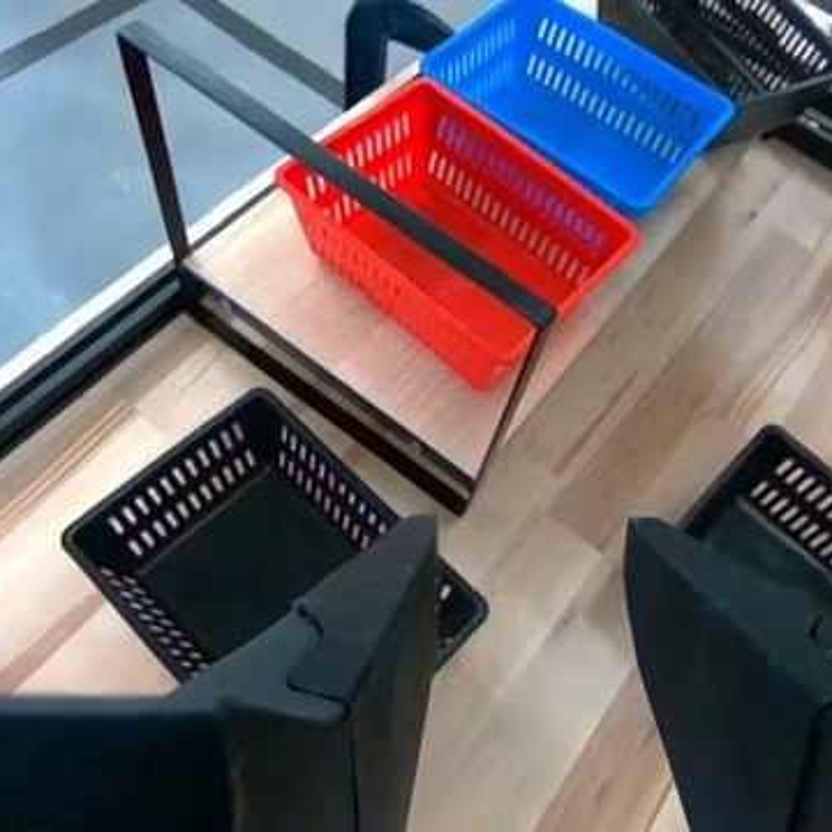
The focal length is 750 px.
<question>pointing at the blue basket located at (597, 102): required horizontal and vertical move
I need it in inches. Round it.</question>
<answer>3 inches right; 3 inches up</answer>
<question>How far ahead of the fingertips is the black basket located at (211, 541), measured along the gripper's pointing direction in inches? Round it.</question>
<answer>10 inches</answer>
<question>How far in the gripper's pointing direction does the blue basket located at (597, 102) lie beyond the fingertips in inches? Round it.</question>
<answer>17 inches</answer>
<question>In the wrist cam view, is the red basket located at (433, 151) up or down from where the gripper points, and by how much in inches? Round it.</question>
<answer>2 inches up</answer>
<question>how far ahead along the gripper direction is the red basket located at (433, 151)
I need it in inches. Round it.</question>
<answer>15 inches</answer>
<question>In which lateral direction, left or right, does the black basket located at (211, 541) sit relative to the gripper?</question>
<answer>left</answer>
